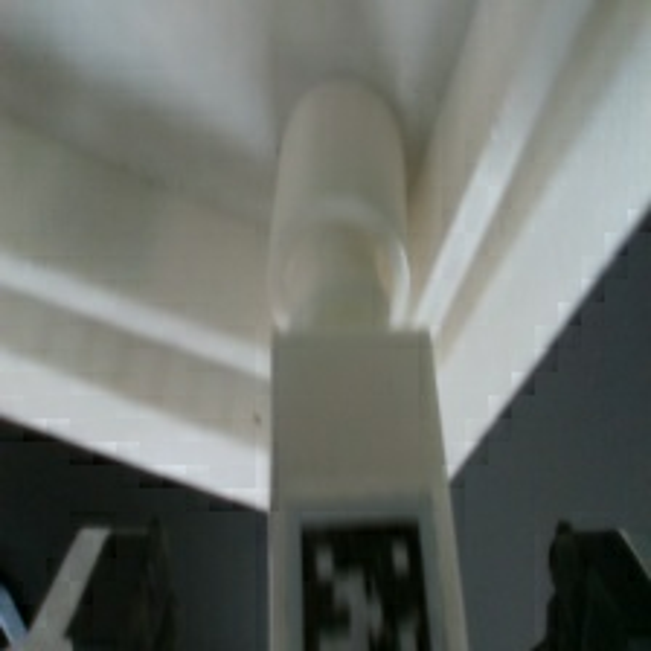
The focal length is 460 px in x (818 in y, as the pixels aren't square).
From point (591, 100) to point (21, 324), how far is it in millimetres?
140

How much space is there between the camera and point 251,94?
4.57 inches

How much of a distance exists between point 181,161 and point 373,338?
0.07 metres

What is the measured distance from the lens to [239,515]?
21.5 cm

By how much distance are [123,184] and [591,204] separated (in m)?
0.11

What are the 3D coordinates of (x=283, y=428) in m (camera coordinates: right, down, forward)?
(-0.008, 0.011, 0.083)

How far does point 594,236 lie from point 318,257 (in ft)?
0.19

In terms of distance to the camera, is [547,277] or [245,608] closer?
[547,277]

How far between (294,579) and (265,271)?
64 millimetres

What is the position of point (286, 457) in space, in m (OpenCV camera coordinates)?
(-0.008, 0.014, 0.081)

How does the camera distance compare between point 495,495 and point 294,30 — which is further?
point 495,495

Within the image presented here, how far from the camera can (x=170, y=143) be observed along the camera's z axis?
123mm

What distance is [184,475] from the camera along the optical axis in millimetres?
144

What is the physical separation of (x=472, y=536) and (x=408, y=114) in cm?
14.2

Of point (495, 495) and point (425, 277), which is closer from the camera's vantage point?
point (425, 277)

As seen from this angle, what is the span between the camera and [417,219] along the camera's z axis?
12.1cm

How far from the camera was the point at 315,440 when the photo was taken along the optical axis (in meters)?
0.08

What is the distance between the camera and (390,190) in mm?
106

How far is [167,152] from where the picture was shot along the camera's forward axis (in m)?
0.12

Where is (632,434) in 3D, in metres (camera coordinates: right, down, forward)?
(0.118, 0.025, 0.180)

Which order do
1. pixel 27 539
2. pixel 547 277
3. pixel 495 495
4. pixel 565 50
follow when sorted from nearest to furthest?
pixel 565 50, pixel 547 277, pixel 495 495, pixel 27 539

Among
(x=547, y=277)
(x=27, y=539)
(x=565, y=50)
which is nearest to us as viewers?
(x=565, y=50)

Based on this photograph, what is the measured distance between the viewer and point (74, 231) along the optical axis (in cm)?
11.3
